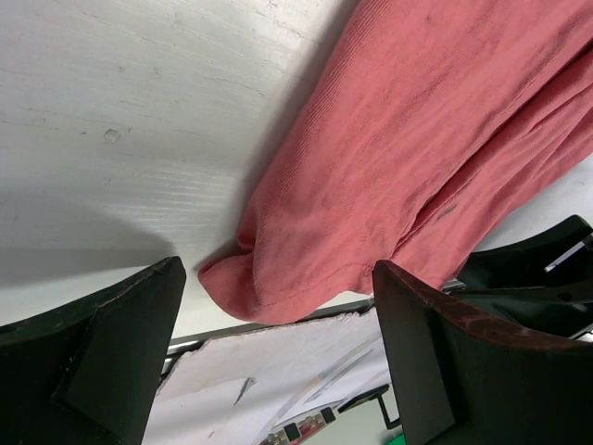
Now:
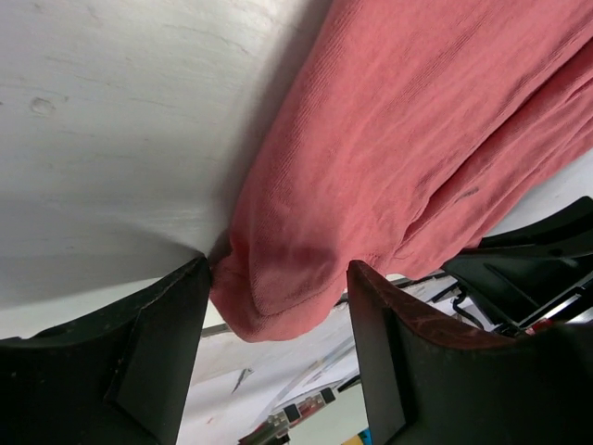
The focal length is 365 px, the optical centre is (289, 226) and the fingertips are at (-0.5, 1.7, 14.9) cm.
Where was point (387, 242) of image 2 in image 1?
[379, 254]
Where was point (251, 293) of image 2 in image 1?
[253, 284]
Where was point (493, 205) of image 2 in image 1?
[475, 223]
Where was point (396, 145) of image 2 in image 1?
[383, 168]
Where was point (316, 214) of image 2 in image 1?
[311, 221]
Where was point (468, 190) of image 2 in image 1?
[448, 208]
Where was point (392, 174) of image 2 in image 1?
[382, 193]
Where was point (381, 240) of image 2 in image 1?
[373, 252]
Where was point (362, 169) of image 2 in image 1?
[355, 187]
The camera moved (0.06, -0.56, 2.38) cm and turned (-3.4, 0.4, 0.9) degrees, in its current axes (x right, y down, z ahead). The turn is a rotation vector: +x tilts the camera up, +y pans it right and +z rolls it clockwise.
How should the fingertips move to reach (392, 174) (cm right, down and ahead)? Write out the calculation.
Same point in image 1: (382, 193)
Lens distortion: small
With the camera's turn undone = (382, 193) rotated by (3.4, -0.4, -0.9) degrees = (379, 170)
Disparity in x = 379 - 392 = -13 px
Pixels from centre = 379 - 289 = 90 px
Depth = (focal length * move right - pixels from centre * move ahead) / disparity = (365 * 0.06 - 90 * 2.38) / (-13) = (21.9 - 214.2) / (-13) = -192.3 / (-13) = 14.8 cm
Right of the camera = (x - centre x) * depth / focal length = (392 - 289) * 14.8 / 365 = 4.2 cm
Down from the camera = (y - centre y) * depth / focal length = (174 - 226) * 14.8 / 365 = -2.1 cm
Offset = (right, down, depth) - fingertips = (4.2, -2.1, 14.8) - (-0.5, 1.7, 14.9) = (4.7, -3.8, -0.1) cm
Would closing now pinch that exact spot? no
